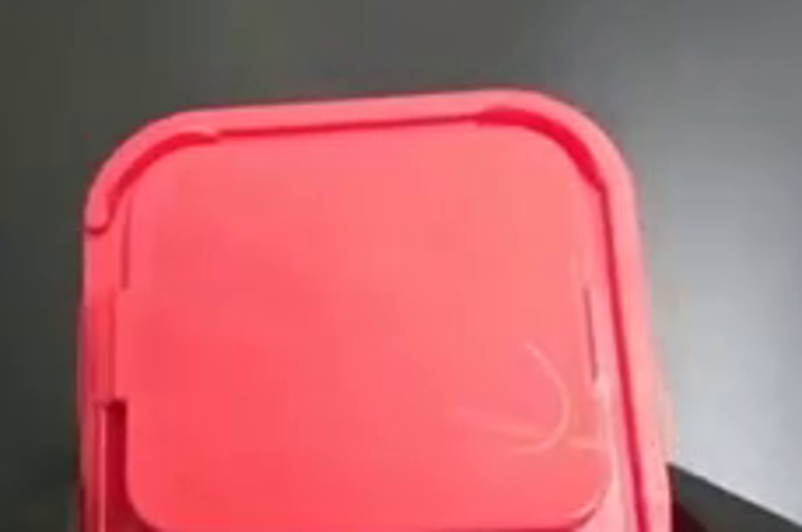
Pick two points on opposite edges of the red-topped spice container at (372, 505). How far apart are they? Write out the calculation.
True size ~ 4.6 cm
Edge pixels: (82, 503), (670, 503)
Size in the image = 670 - 82 = 588 px
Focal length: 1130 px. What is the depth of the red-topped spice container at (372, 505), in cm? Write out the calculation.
Depth = focal length * true size / size in the image = 1130 * 4.6 / 588 = 8.8 cm
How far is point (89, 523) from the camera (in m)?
0.091
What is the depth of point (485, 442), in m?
0.086
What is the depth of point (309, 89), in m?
0.210
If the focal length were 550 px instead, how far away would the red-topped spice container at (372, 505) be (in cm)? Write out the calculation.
Depth = focal length * true size / size in the image = 550 * 4.6 / 588 = 4.3 cm
